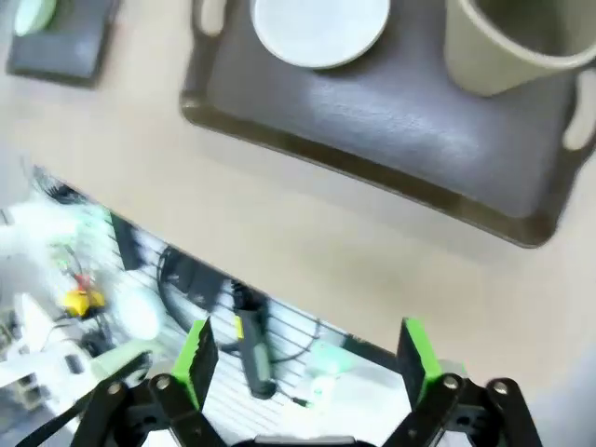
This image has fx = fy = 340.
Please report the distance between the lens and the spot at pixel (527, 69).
About 12.9 centimetres.

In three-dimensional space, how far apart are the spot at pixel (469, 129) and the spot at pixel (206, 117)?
About 25.8 centimetres.

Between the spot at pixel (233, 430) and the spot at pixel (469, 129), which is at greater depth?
The spot at pixel (233, 430).

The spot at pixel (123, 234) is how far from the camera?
About 61.7 centimetres.

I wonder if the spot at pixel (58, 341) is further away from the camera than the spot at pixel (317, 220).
Yes.

